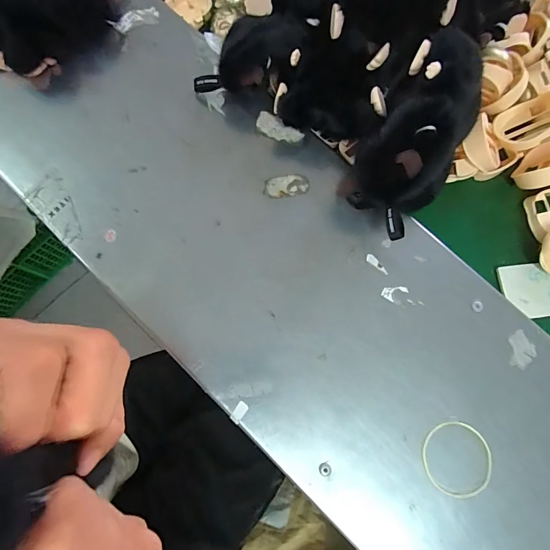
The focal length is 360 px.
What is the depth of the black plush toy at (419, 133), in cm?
30.3
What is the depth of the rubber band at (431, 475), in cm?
28.7
